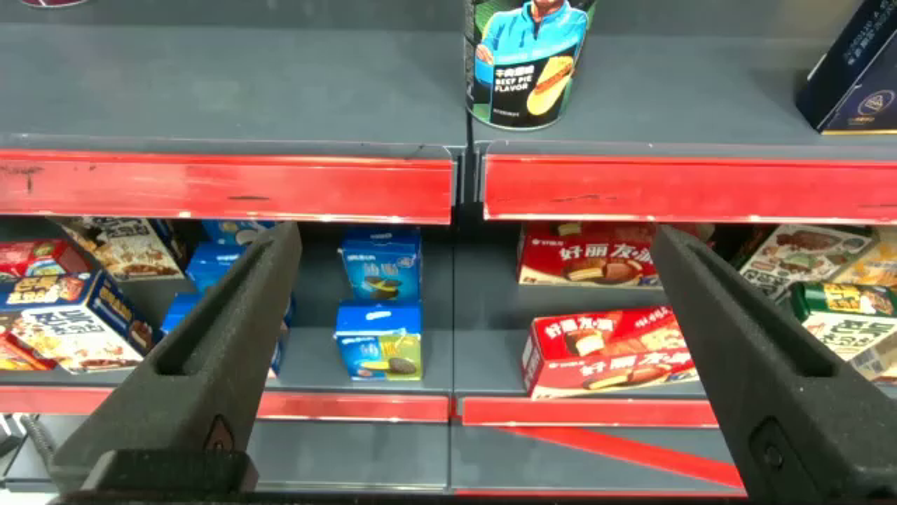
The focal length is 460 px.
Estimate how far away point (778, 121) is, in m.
0.31
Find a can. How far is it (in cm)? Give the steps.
Pixel: (524, 34)
Edge pixels: (466, 65), (575, 65)
Span in pixels = 575 - 466 = 109 px
Physical span ~ 6.7 cm
Depth = focal length * physical span / span in pixels = 460 * 6.7 / 109 = 28.3 cm
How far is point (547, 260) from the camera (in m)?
0.67
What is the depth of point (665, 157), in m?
0.30
